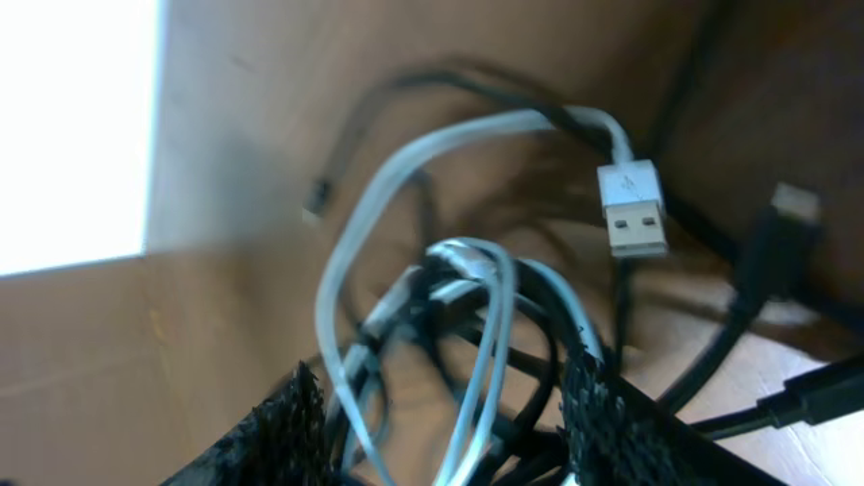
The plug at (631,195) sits 0.078 m from the gripper's fingertips.
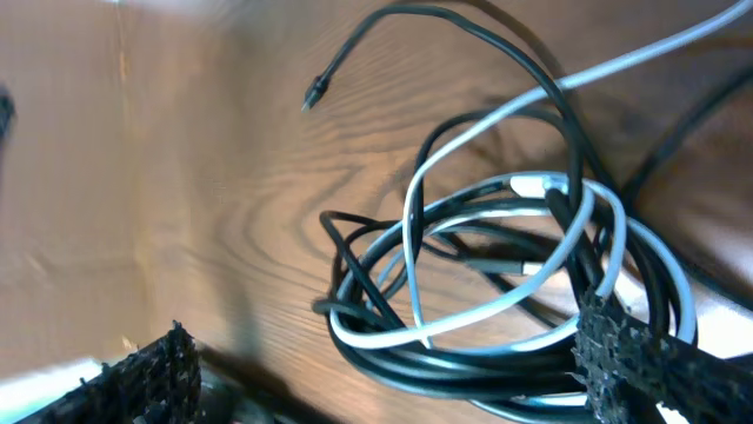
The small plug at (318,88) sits 0.234 m from the gripper's fingertips.
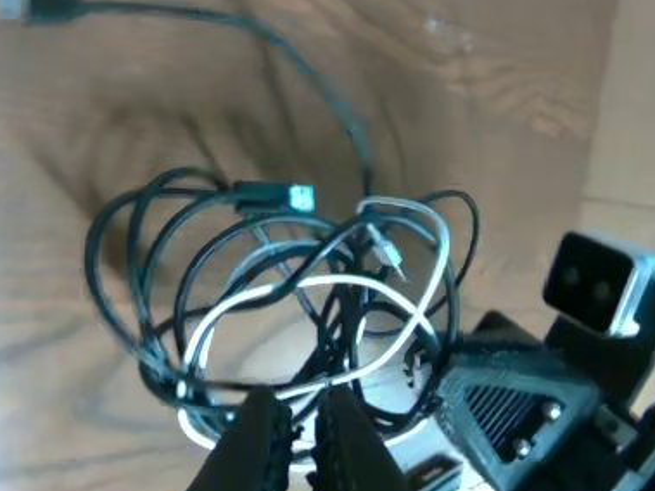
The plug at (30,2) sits 0.216 m from the gripper's fingertips.
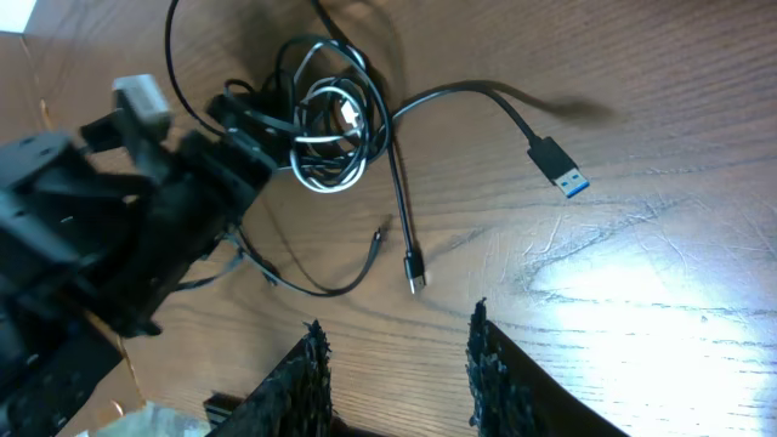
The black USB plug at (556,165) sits 0.195 m from the gripper's fingertips.
